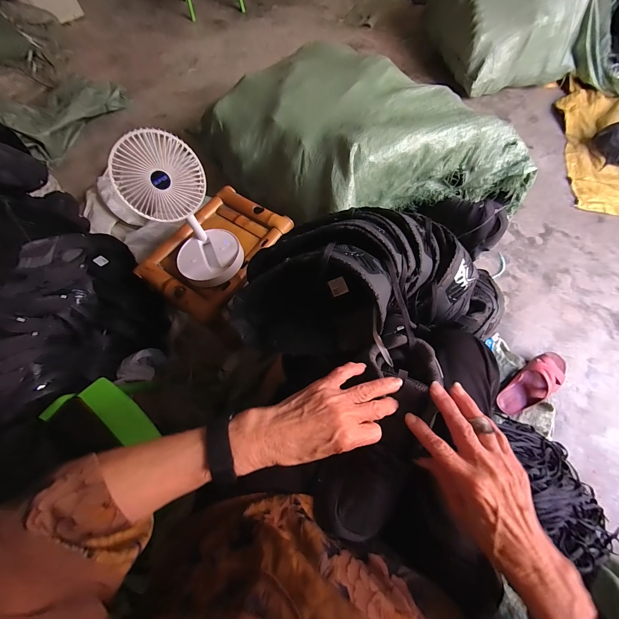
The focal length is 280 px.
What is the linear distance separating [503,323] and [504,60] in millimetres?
1304

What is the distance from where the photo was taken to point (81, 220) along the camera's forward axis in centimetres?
106.8

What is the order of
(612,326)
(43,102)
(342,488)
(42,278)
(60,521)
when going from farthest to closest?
(43,102) → (612,326) → (42,278) → (342,488) → (60,521)

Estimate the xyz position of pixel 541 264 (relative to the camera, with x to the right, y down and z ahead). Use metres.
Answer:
(0.829, -0.162, 0.996)

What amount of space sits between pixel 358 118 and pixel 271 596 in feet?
3.045

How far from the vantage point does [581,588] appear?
0.237 metres

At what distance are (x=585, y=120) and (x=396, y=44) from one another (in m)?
1.177

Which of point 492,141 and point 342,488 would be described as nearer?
point 342,488

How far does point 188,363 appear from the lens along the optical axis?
0.871m

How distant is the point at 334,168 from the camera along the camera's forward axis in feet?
2.381

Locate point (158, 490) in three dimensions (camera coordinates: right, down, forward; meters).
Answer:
(-0.134, 0.161, 0.248)

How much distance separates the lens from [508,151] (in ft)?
2.505

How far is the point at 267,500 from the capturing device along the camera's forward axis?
333 mm

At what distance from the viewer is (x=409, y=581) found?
28.8cm

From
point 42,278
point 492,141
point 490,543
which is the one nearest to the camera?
point 490,543

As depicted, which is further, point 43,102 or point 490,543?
point 43,102

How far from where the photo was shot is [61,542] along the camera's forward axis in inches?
8.28

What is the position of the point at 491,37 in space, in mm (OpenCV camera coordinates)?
(819, -1220, 1254)

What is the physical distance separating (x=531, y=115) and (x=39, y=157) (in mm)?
2510

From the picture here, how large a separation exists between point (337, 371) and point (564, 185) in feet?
4.855

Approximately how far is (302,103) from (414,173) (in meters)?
0.413

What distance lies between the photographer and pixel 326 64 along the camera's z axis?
91.5cm

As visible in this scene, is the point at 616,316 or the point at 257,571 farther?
the point at 616,316
